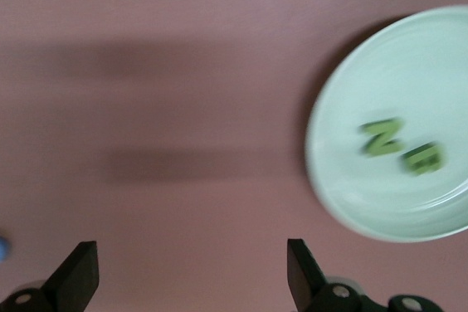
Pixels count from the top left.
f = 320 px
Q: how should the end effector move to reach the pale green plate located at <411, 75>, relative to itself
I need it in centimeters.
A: 17.5 cm right, 9.1 cm up, 10.8 cm forward.
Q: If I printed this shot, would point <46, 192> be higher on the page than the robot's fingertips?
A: Yes.
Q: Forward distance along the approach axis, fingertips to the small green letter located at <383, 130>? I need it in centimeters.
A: 11.2 cm.
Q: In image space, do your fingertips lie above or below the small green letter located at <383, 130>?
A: Below.
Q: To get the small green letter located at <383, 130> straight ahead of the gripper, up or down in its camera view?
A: Up.
